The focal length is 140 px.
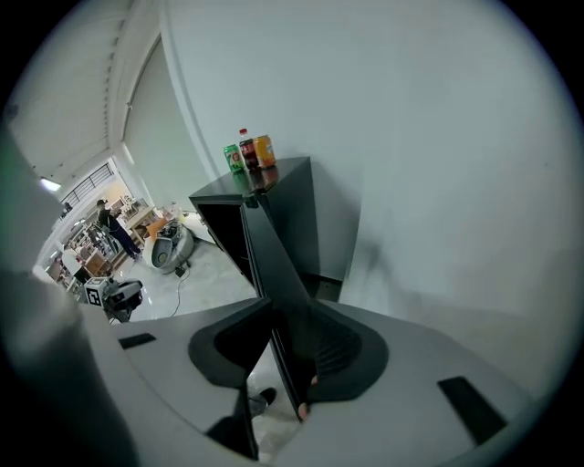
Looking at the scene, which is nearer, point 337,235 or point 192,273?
point 337,235

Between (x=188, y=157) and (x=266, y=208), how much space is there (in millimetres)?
1396

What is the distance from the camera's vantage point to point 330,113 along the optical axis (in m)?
0.383

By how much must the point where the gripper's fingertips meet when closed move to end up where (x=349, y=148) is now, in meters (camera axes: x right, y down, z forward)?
(0.223, -0.367, 0.341)

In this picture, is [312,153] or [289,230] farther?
[312,153]

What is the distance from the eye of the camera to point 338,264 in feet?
3.057

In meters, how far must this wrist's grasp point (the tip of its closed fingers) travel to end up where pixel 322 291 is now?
1.109

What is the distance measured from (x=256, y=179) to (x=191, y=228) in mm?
2126

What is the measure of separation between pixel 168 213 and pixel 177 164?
143.1 cm

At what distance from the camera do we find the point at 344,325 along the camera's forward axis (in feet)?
0.220

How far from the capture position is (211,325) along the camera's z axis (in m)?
0.061

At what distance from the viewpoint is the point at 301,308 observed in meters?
0.104

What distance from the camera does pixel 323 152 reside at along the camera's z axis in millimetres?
507

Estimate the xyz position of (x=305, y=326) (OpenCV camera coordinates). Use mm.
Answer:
(10, 74, 96)

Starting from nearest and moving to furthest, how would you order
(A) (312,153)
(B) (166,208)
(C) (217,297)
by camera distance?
(A) (312,153) < (C) (217,297) < (B) (166,208)

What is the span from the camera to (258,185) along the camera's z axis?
0.357 m

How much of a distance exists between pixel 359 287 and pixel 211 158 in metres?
1.246

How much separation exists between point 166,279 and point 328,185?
247.1cm

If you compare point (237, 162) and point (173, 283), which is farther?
point (173, 283)

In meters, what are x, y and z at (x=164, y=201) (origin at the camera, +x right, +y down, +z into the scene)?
(-2.554, -0.624, 2.152)

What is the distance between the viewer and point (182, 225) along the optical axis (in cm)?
189.6

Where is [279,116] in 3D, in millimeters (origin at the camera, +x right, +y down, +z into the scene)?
(-51, -472, 463)

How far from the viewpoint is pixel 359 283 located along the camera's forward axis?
708mm

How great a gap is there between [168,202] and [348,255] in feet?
10.291

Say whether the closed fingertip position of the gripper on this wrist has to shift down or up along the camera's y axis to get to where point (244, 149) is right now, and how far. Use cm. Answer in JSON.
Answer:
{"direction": "up", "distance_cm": 38.2}

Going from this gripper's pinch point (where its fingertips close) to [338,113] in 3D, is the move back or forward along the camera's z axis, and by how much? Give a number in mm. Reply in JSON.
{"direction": "forward", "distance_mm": 264}

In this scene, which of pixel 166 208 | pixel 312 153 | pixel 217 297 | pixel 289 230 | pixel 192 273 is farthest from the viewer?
pixel 166 208
